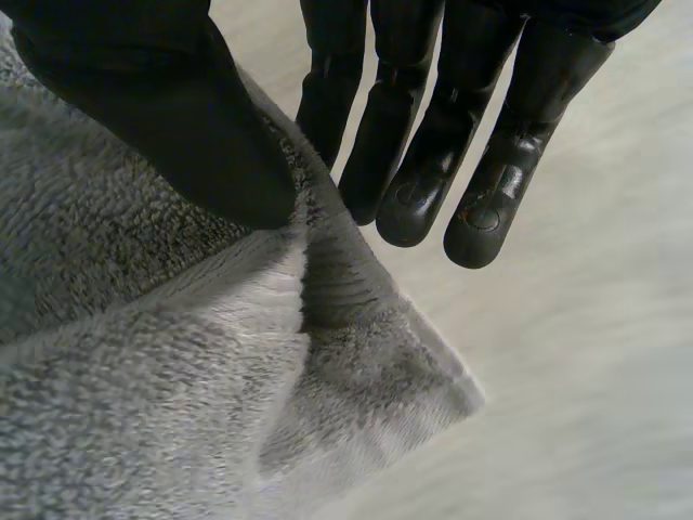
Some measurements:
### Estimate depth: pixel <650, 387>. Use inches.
Estimated at 21.3 inches.

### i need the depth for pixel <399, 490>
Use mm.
Around 598 millimetres.

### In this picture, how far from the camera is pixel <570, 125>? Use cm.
53.9 centimetres, roughly.

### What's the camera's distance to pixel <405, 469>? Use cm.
I'd estimate 59.5 centimetres.

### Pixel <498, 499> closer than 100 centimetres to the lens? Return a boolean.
True

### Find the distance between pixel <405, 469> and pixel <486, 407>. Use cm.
It comes to 14.4 centimetres.

